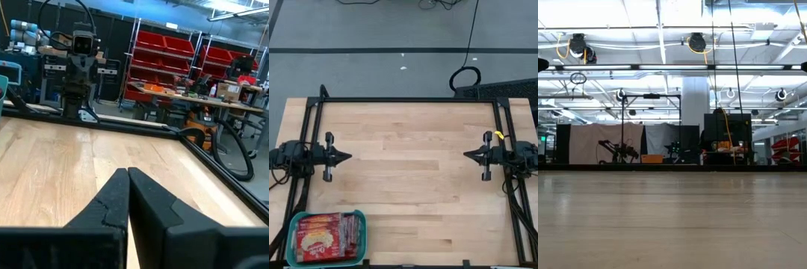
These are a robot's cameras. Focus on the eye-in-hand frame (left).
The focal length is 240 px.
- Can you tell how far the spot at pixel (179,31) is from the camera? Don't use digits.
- one hundred seventy-six inches
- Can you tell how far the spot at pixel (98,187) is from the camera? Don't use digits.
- seventeen inches
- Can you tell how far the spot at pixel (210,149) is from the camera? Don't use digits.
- one hundred twenty-three inches
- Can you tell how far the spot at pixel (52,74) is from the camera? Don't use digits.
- twenty-three inches
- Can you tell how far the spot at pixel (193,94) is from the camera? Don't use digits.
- one hundred thirty-four inches
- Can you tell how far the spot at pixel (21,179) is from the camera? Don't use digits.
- sixteen inches
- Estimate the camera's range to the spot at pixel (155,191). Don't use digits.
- three inches
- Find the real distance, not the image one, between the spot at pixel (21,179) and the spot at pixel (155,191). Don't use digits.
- fifteen inches
